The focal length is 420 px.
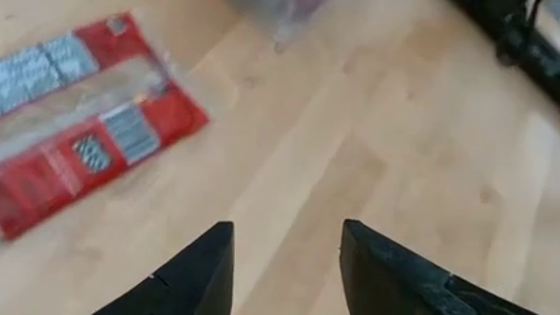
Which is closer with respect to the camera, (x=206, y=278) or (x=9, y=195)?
(x=206, y=278)

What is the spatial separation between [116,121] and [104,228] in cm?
7.3

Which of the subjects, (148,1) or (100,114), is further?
(148,1)

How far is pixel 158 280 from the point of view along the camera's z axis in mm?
70

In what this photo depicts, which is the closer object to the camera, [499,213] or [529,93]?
[499,213]

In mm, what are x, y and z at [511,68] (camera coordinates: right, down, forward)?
(297, -115, 563)

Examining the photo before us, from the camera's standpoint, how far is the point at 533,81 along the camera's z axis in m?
0.573

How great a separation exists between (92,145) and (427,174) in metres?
0.309

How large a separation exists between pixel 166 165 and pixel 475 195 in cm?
31.9

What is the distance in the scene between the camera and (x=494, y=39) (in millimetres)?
562

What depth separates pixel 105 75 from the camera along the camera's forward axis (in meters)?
0.288

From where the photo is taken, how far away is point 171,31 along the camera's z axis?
34.0 cm

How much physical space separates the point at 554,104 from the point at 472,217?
261 millimetres

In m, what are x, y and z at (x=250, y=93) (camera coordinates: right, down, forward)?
(-0.025, -0.053, 0.356)

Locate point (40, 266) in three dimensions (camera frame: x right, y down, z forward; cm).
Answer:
(-14.3, 6.5, 23.8)

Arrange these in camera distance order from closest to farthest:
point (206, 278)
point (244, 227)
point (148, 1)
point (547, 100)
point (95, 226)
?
point (206, 278) < point (95, 226) < point (244, 227) < point (148, 1) < point (547, 100)

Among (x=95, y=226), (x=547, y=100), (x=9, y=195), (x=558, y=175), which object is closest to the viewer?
(x=9, y=195)

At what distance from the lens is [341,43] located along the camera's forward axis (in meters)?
0.430

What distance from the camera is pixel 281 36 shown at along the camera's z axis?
15.55 inches

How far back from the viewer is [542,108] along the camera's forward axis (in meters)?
0.564

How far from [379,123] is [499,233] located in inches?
6.77

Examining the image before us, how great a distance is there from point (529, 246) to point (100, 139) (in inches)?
17.21

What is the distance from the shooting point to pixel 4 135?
24.3 cm
